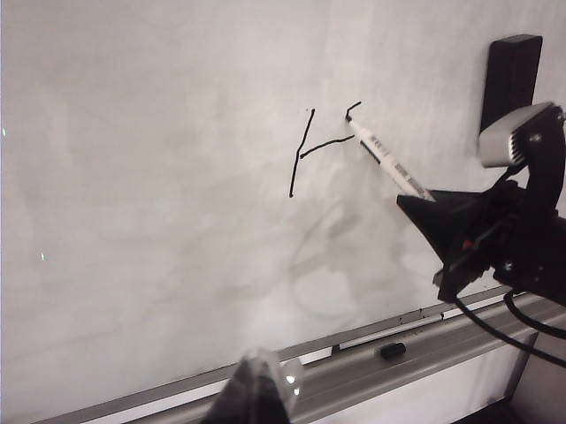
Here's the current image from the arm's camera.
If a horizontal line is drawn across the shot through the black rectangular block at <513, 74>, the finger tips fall below it.
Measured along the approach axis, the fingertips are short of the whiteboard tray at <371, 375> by 212 mm.
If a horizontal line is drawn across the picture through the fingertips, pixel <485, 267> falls above it.
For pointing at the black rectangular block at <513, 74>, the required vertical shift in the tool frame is up.
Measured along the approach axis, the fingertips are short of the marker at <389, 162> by 200 mm.
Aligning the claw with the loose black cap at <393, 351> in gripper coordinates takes 150 mm right and 238 mm down.
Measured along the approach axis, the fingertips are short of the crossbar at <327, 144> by 224 mm.
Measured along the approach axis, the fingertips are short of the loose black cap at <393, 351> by 252 mm.
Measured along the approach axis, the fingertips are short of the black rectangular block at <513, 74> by 299 mm.
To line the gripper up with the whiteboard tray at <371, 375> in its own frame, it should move 115 mm right and 241 mm down.
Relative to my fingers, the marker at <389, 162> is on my right.
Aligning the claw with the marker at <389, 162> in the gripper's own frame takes 103 mm right and 49 mm up.
